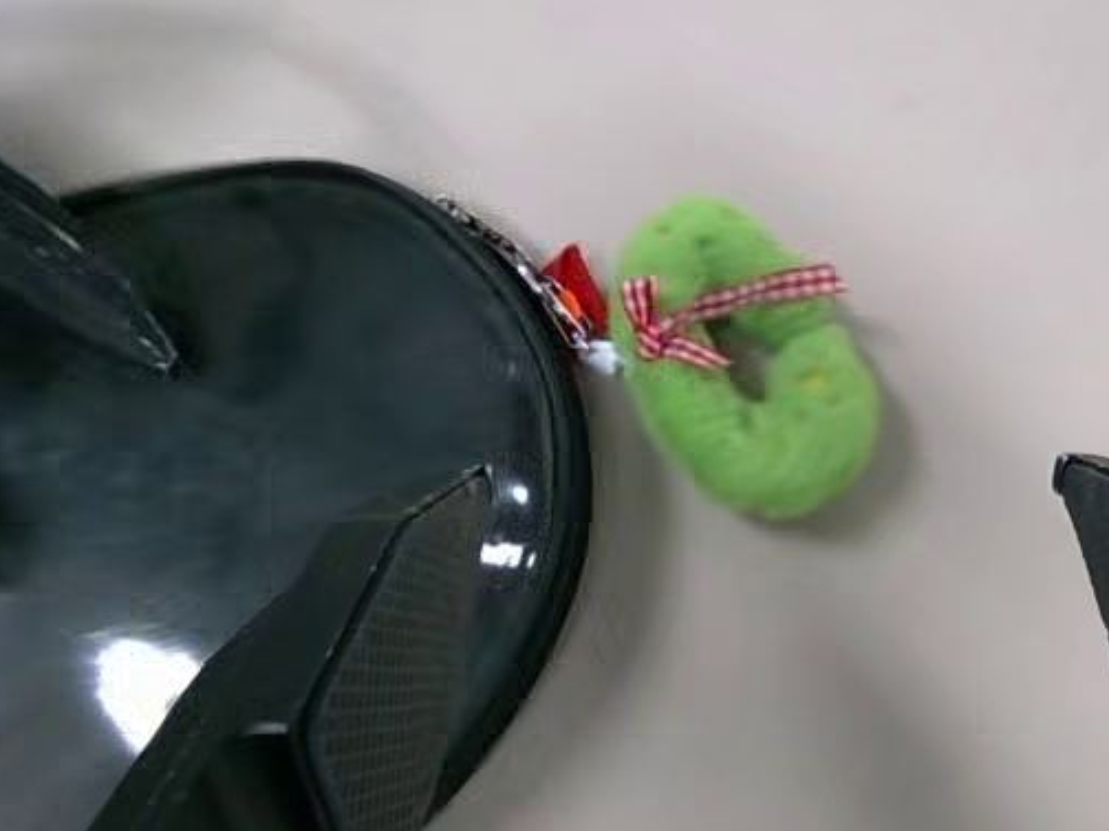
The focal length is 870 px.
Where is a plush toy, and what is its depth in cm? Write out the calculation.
Pixel: (750, 382)
Edges: (633, 394), (840, 325)
Apparent size = √((840 − 633)² + (394 − 325)²) = 218 px
Real size ≈ 5.0 cm
Depth = focal length × real size / apparent size = 870 × 5.0 / 218 = 20.0 cm
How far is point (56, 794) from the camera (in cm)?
14.9
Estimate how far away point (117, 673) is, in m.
0.156
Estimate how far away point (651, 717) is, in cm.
17.6
